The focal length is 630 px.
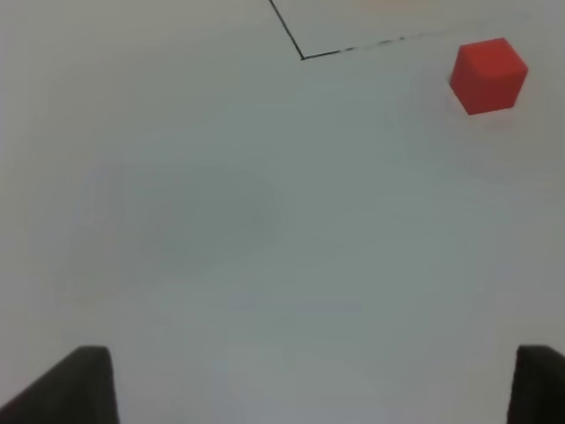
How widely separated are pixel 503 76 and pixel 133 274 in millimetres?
301

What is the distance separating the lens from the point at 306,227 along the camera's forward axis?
0.430 m

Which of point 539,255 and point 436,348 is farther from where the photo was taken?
point 539,255

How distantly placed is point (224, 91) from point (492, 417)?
0.311 metres

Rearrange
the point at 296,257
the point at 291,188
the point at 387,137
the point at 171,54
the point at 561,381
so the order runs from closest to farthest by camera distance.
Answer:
the point at 561,381
the point at 296,257
the point at 291,188
the point at 387,137
the point at 171,54

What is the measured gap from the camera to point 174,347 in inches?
14.79

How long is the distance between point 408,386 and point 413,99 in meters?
0.243

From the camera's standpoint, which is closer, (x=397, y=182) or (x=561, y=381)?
(x=561, y=381)

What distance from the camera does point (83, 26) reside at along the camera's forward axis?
0.557 meters

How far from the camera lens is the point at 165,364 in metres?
0.369

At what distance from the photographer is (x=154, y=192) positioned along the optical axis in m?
0.446

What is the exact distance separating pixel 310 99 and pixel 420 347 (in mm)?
223

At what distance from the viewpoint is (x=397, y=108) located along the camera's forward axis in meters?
0.502

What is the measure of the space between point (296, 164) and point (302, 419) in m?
0.188

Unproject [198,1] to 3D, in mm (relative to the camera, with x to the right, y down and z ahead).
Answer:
(-76, -191, 582)

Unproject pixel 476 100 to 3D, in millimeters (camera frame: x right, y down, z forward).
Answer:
(150, -86, 487)

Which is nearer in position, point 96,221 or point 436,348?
point 436,348

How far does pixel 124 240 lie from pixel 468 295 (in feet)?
0.738

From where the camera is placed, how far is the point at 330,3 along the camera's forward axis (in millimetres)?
585

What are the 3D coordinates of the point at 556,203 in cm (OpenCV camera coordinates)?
(19.3, -0.6, 44.5)

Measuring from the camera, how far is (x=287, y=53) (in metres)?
0.541

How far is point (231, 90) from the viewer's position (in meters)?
0.512

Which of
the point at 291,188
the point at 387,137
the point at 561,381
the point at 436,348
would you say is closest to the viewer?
the point at 561,381
